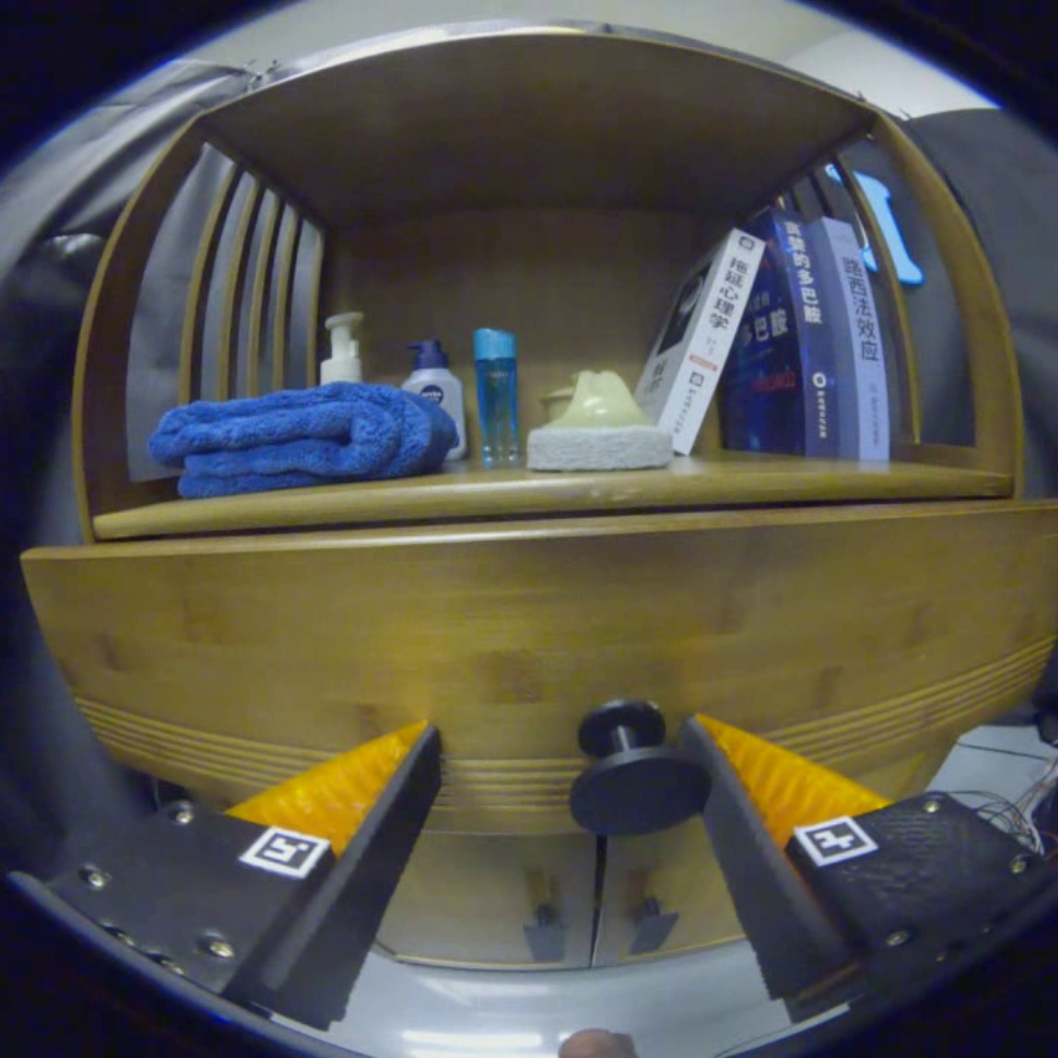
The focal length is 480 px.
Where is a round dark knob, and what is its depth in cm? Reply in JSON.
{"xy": [642, 788], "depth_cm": 11.6}
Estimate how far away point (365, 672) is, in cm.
14.0
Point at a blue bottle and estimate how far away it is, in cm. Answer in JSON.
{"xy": [492, 343], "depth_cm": 40.1}
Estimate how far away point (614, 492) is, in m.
0.176
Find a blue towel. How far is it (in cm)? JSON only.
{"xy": [348, 431], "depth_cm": 22.5}
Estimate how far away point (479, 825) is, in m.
0.155
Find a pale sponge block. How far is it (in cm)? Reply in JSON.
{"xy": [565, 445], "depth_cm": 21.2}
